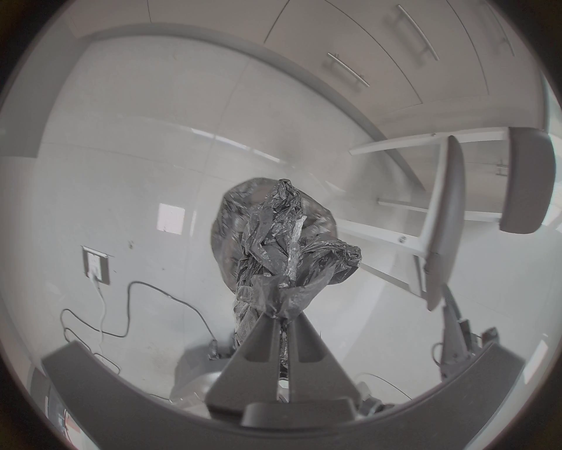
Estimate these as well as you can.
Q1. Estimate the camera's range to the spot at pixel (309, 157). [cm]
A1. 52.8

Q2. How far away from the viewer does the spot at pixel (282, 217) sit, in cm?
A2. 10.4

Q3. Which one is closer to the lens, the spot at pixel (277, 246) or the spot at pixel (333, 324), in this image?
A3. spot at pixel (277, 246)

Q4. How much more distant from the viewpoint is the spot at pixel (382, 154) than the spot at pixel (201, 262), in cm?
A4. 24.9

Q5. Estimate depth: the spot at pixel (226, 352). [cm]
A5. 54.2

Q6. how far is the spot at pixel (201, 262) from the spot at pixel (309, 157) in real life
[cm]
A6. 52.6

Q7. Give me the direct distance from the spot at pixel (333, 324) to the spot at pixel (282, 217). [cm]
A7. 99.3

